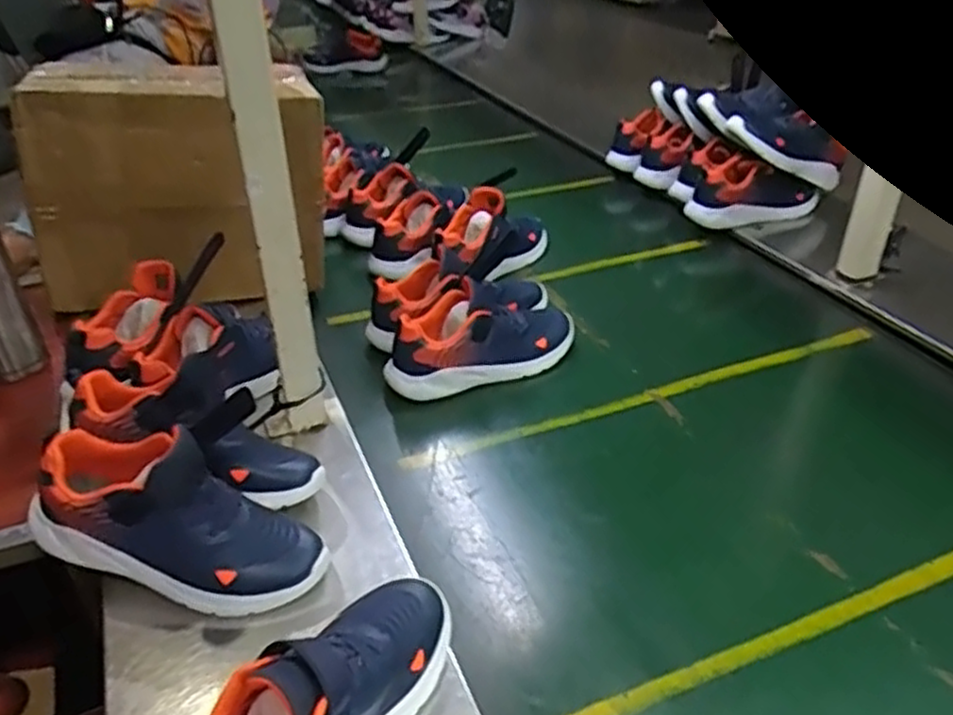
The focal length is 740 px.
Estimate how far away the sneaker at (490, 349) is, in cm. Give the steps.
Edge pixels: (382, 367), (573, 320)
Physical size across the line of sight ≈ 25.9 cm
Size in the image = √((573 - 382)² + (367 - 320)²) = 197 px
Depth = focal length × physical size / size in the image = 740 × 25.9 / 197 = 97.3 cm
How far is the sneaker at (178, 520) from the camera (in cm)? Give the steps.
Edge pixels: (41, 459), (328, 568)
Physical size across the line of sight ≈ 26.6 cm
Size in the image = √((328 - 41)² + (568 - 459)²) = 307 px
Depth = focal length × physical size / size in the image = 740 × 26.6 / 307 = 64.1 cm
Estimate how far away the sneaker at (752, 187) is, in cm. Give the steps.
Edge pixels: (682, 212), (820, 192)
Physical size across the line of sight ≈ 25.0 cm
Size in the image = √((820 - 682)² + (212 - 192)²) = 139 px
Depth = focal length × physical size / size in the image = 740 × 25.0 / 139 = 133.1 cm
